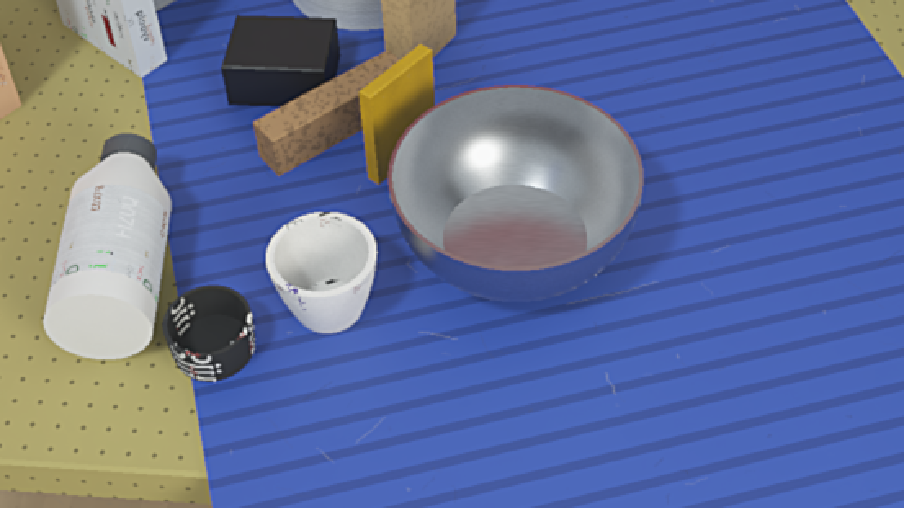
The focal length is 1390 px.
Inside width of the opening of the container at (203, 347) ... 4.0 cm
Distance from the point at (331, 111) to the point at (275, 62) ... 5.1 cm
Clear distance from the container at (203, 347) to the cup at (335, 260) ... 1.6 cm
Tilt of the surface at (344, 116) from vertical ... 0°
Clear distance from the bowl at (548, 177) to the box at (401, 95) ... 2.3 cm
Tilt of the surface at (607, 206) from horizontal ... 51°
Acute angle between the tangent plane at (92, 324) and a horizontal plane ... 90°
